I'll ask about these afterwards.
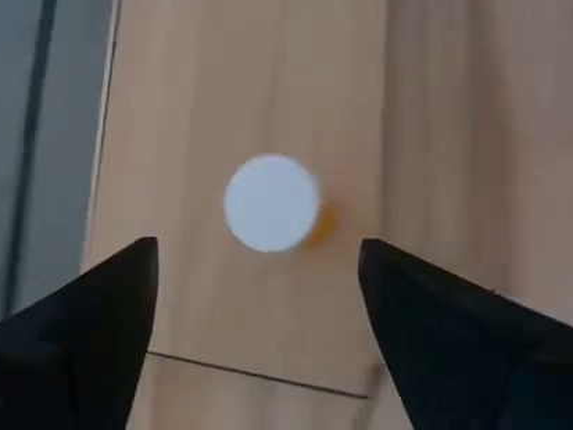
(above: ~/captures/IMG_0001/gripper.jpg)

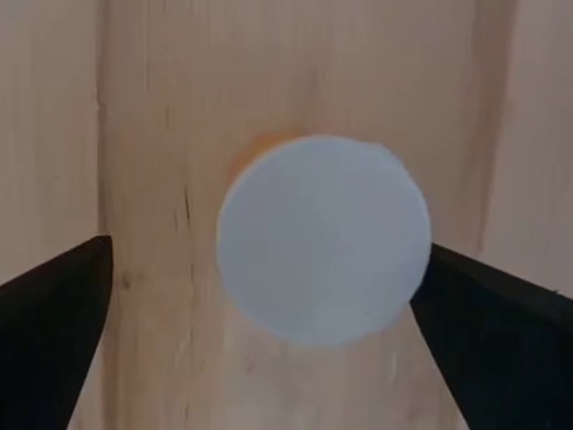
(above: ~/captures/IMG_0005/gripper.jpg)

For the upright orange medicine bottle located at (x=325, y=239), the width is 0.045 metres.
